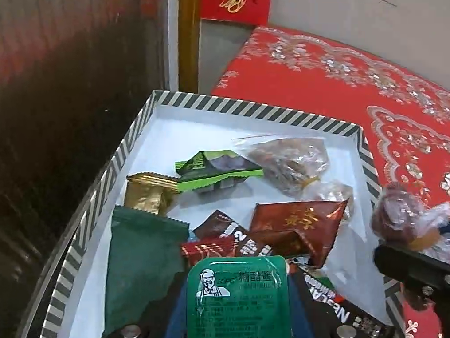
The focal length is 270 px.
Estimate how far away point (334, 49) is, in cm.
51.9
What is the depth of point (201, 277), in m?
0.112
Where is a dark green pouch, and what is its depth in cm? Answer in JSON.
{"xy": [144, 253], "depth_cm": 15.5}
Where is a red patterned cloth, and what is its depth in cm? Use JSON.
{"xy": [429, 141], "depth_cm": 35.3}
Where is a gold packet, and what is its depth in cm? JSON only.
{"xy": [149, 191], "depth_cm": 19.3}
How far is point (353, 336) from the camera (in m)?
0.073
